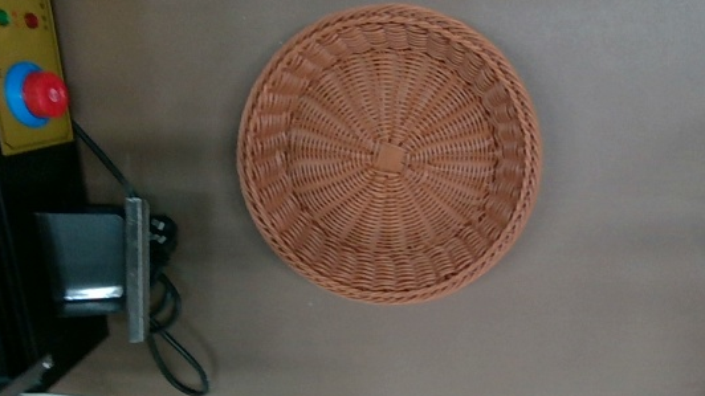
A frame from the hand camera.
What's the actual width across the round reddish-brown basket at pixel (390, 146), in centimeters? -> 29.0 cm, roughly.
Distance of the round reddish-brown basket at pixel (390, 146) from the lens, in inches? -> The round reddish-brown basket at pixel (390, 146) sits about 20.8 in away.
